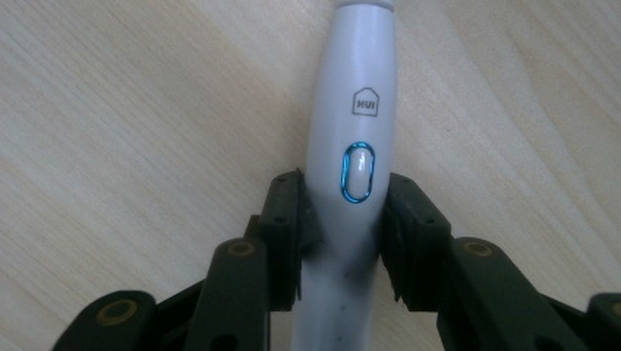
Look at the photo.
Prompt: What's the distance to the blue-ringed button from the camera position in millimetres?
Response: 82 mm.

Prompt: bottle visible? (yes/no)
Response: No.

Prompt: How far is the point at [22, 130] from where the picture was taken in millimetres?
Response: 112 mm.

